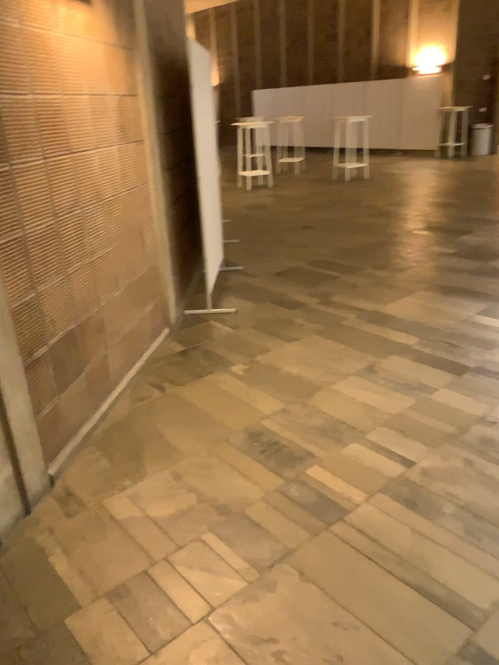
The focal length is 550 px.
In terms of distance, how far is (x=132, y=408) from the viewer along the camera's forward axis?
300cm

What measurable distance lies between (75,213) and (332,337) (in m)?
1.90

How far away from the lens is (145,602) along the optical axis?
181 cm

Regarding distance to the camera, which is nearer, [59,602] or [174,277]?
[59,602]

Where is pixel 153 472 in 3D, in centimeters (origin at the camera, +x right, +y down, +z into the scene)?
(-43, 64, 246)

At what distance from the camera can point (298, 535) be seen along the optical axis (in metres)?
2.06

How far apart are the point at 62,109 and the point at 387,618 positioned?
2379 millimetres

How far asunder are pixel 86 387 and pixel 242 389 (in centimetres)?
87

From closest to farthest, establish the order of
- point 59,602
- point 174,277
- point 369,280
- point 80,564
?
point 59,602 < point 80,564 < point 174,277 < point 369,280

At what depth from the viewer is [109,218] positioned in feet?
9.74

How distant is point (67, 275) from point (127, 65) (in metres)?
1.41

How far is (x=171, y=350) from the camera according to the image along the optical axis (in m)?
3.67

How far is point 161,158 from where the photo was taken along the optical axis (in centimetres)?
397

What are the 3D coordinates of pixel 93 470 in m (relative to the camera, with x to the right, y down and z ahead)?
(-0.71, 0.63, 2.50)

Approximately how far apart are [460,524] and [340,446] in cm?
65

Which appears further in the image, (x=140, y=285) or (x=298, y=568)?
(x=140, y=285)

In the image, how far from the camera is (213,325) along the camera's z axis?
4.07 m

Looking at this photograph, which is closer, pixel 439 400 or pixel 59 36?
pixel 59 36

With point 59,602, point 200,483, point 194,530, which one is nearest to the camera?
point 59,602

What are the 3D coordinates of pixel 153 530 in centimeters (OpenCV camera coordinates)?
(-38, 77, 213)

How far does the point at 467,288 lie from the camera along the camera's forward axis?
455cm

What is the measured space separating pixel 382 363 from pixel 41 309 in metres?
1.99

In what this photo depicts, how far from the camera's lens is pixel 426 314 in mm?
4070
